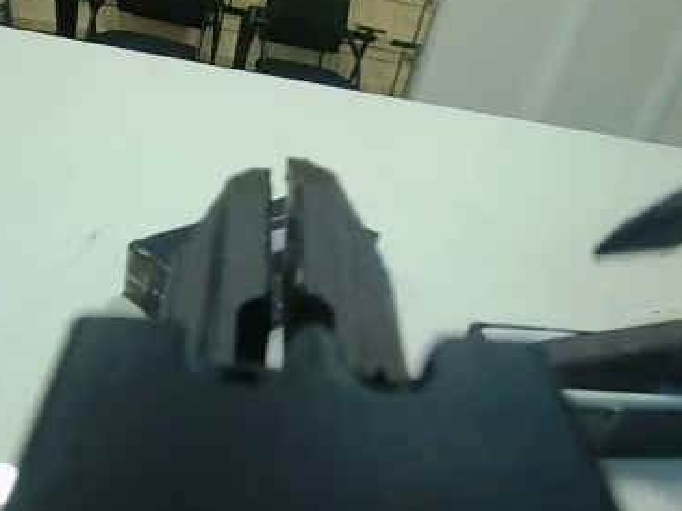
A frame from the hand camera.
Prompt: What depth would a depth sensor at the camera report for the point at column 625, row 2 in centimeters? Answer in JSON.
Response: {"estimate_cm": 280}

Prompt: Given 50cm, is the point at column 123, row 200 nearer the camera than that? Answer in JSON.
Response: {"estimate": true}

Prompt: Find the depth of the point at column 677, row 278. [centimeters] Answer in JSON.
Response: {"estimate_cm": 39}

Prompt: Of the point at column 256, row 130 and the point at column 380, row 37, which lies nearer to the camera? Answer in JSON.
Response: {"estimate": "point at column 256, row 130"}

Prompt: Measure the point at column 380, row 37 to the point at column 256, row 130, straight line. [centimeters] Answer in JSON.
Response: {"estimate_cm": 294}

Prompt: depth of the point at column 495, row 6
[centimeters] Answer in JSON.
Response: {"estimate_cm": 287}

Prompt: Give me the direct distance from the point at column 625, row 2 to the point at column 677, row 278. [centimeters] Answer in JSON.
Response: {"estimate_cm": 296}

